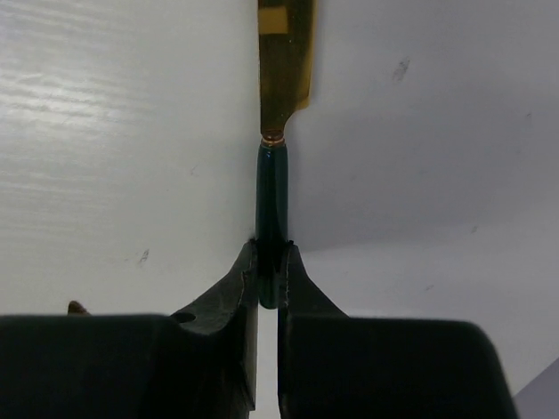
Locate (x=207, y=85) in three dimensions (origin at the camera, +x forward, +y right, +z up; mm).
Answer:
(107, -22, 38)

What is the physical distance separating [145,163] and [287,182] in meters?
0.050

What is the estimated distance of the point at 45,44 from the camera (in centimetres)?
9.4

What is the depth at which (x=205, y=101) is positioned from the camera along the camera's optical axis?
0.110 metres

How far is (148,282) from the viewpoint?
153mm

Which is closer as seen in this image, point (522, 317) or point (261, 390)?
point (261, 390)

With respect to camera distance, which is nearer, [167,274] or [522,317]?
[167,274]

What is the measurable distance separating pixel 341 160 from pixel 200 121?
0.052m

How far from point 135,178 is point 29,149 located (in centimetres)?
3.2

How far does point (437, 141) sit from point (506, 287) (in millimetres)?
119

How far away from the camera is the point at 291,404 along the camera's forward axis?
0.029m

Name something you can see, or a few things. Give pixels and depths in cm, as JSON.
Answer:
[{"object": "gold-bladed knife", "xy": [282, 59], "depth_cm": 9.9}]

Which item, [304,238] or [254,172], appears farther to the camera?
[304,238]

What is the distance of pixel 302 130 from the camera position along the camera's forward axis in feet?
0.395

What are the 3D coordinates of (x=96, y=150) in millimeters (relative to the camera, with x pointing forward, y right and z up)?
(114, -60, 19)

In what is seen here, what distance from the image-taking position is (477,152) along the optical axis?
0.136 m

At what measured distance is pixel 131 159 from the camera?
4.63 inches

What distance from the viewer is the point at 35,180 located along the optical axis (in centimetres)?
11.7
